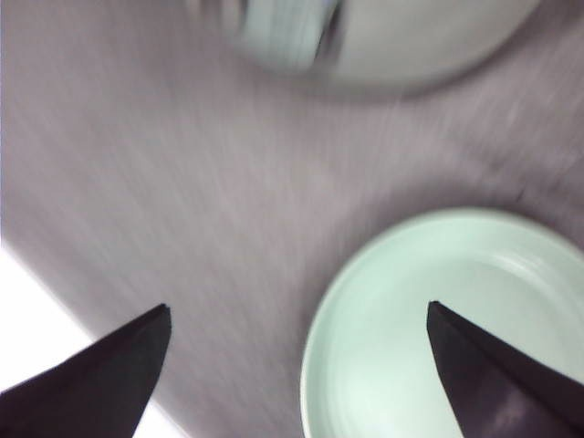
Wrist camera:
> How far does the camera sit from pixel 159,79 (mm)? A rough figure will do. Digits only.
276
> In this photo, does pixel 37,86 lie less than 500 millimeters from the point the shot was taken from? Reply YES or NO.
YES
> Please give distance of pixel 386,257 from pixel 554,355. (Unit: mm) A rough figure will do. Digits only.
119
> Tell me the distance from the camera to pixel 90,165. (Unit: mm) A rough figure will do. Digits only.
268
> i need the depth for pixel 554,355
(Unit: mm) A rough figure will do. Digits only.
252
